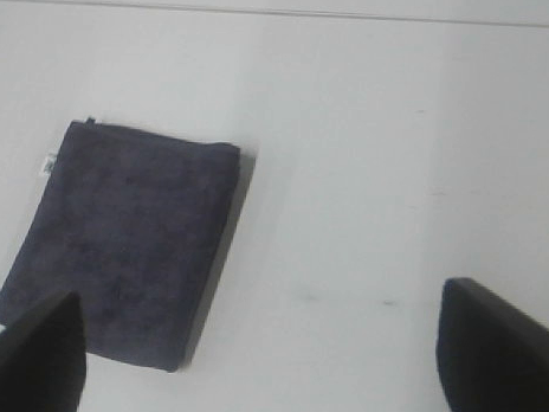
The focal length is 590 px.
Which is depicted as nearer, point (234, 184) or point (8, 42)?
point (234, 184)

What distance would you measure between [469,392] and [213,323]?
1.037 feet

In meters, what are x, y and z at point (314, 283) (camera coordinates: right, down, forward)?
(0.027, 0.053, 0.413)

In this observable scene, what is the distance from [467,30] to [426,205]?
15.2 cm

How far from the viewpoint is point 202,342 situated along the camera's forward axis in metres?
0.409

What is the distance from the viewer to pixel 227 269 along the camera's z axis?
42.6 cm

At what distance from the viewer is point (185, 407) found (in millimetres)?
396

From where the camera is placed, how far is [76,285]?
420 mm

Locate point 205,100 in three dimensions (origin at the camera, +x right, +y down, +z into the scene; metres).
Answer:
(-0.057, -0.087, 0.481)

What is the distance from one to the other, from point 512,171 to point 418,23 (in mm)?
144

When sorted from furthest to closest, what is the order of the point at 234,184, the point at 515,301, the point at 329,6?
the point at 329,6, the point at 234,184, the point at 515,301

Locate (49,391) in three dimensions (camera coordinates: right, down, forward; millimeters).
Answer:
(-38, 31, 102)

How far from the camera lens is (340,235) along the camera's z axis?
423mm

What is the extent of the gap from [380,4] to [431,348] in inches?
10.91

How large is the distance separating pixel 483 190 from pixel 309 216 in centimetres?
12.2

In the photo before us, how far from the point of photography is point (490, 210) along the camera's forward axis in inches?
16.29

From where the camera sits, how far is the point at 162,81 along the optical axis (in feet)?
1.619

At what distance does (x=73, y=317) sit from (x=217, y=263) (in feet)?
1.035

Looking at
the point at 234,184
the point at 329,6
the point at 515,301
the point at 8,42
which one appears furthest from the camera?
the point at 8,42

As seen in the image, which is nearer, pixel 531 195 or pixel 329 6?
pixel 531 195

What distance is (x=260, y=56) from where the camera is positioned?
1.600ft

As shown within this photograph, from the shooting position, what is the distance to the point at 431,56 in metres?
0.464
